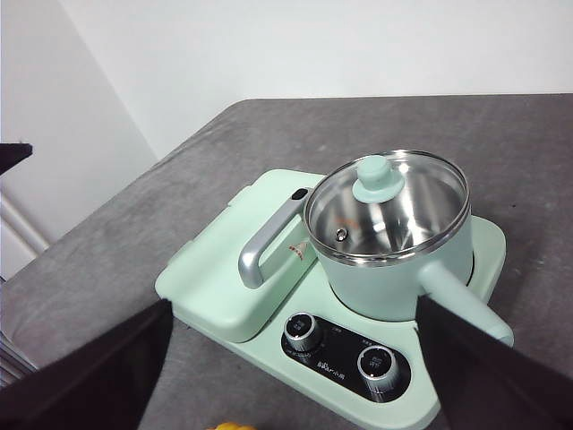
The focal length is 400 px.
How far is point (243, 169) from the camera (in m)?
0.829
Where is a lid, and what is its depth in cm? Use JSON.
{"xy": [390, 206], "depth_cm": 36.6}
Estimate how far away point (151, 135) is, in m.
1.586
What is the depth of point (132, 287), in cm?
65.3
